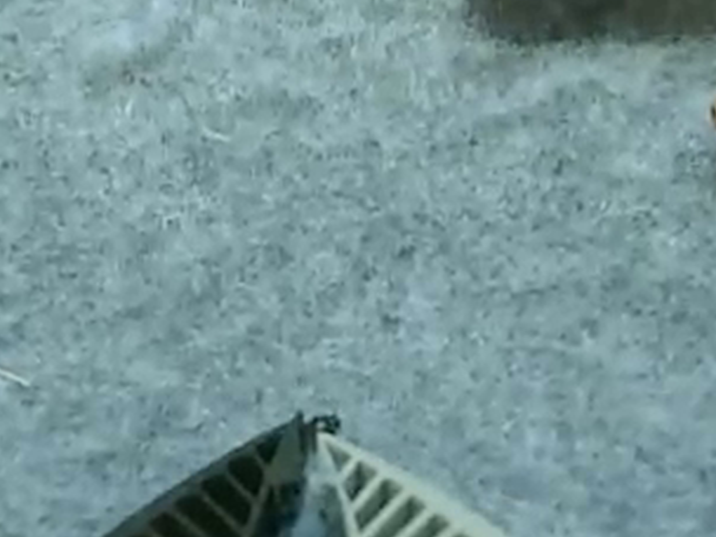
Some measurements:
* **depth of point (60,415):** 15 cm
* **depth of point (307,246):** 15 cm
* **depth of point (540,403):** 14 cm
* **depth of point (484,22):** 15 cm
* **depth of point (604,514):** 13 cm
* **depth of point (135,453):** 15 cm
